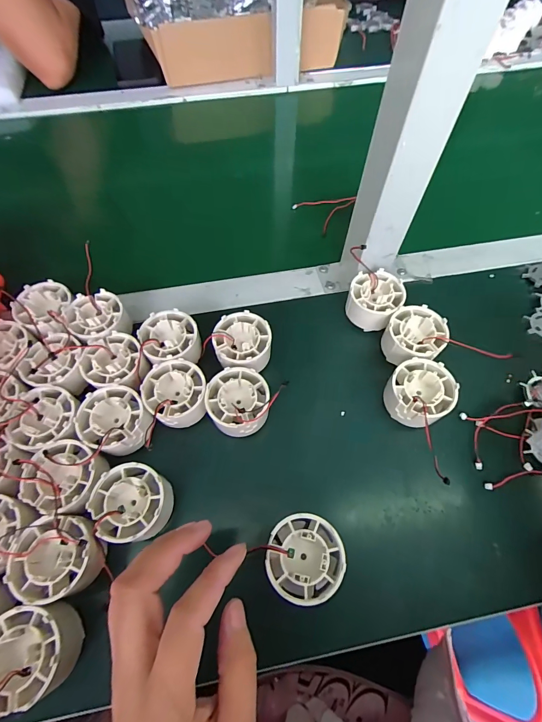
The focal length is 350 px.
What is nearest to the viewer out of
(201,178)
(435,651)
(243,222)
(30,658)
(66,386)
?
(30,658)

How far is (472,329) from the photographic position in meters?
0.36

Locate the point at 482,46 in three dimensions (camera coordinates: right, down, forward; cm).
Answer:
(12.3, -18.3, 20.1)

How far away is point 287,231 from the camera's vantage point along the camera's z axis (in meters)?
0.81

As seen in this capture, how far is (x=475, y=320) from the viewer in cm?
36.3

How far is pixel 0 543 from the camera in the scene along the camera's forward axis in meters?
0.23

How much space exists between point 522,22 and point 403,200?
2.457ft

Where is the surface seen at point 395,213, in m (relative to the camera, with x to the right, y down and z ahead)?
(0.108, -0.127, 0.299)

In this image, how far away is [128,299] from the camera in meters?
0.38

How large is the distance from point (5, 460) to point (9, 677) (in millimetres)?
134

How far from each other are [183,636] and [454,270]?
41.6 cm

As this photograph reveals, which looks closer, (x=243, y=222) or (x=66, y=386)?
(x=66, y=386)

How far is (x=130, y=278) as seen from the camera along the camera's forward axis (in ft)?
3.38

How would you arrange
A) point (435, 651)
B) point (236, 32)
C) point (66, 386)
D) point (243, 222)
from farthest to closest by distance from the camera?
point (243, 222) → point (236, 32) → point (435, 651) → point (66, 386)

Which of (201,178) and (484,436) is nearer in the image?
(484,436)

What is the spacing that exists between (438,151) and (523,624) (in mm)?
680

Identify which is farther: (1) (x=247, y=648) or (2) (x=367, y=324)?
(2) (x=367, y=324)

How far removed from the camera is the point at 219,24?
0.55 metres

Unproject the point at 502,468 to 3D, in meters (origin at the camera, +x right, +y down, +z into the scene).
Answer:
(0.193, 0.089, 0.288)

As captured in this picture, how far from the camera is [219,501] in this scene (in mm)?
309

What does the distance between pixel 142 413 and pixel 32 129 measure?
658 mm

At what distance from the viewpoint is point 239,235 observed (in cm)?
116.5

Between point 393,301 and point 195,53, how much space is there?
1.863 feet
